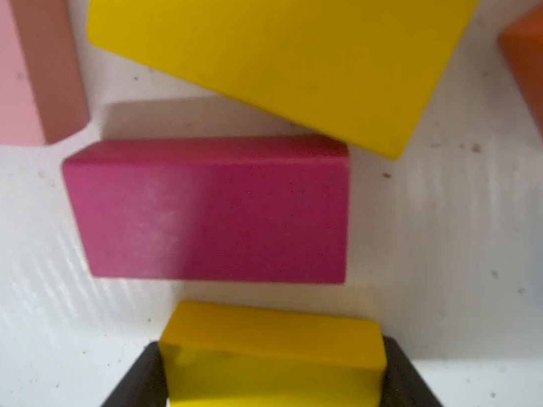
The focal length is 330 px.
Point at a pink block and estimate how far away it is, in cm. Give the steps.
Position in the image: (215, 209)
Edge pixels: (73, 209), (347, 209)
Size in pixels = 347 - 73 = 274 px
Physical size: about 5.9 cm
Depth = focal length * physical size / size in pixels = 330 * 5.9 / 274 = 7.1 cm
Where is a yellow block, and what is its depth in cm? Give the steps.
Position in the image: (265, 369)
Edge pixels: (161, 354), (381, 383)
Size in pixels = sqrt((381 - 161)^2 + (383 - 354)^2) = 222 px
Physical size: about 5.7 cm
Depth = focal length * physical size / size in pixels = 330 * 5.7 / 222 = 8.5 cm
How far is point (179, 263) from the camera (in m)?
0.076
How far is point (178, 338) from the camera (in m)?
0.087
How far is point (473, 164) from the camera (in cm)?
7.7
